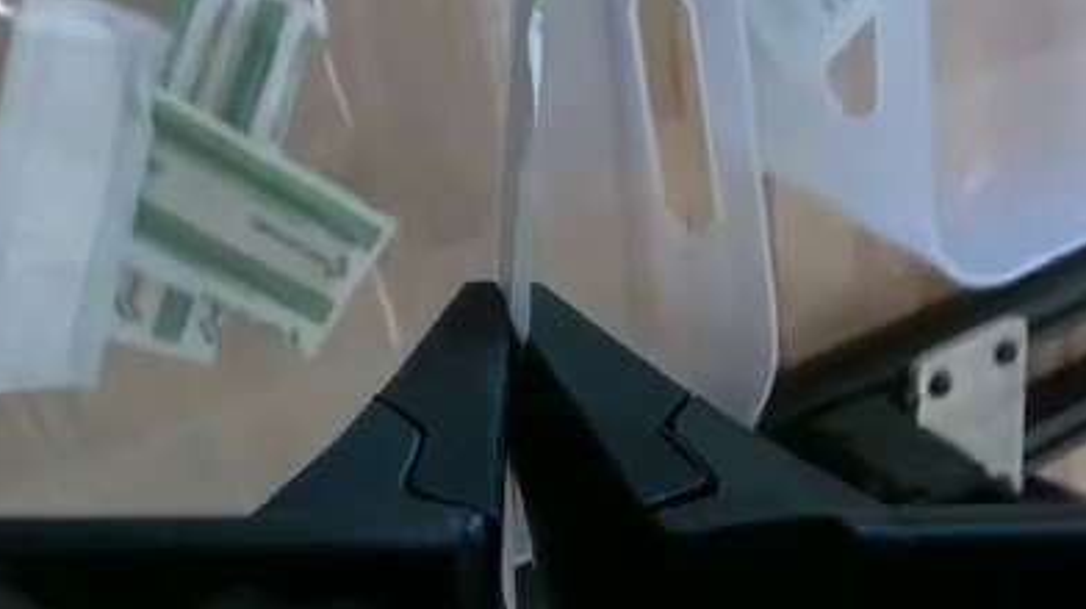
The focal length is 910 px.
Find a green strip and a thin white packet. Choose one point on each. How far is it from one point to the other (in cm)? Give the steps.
Green strip: at (162, 228), depth ≈ 20.2 cm
Thin white packet: at (70, 142), depth ≈ 18.6 cm
Gap in the image plane ≈ 2.3 cm
Depth gap = 20.2 - 18.6 = 1.6 cm
Total distance = sqrt(gap in the image plane^2 + depth gap^2) = sqrt(2.3^2 + 1.6^2) = 2.8 cm
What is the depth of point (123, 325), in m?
0.206
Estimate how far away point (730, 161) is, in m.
0.176
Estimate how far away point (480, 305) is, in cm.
9.8
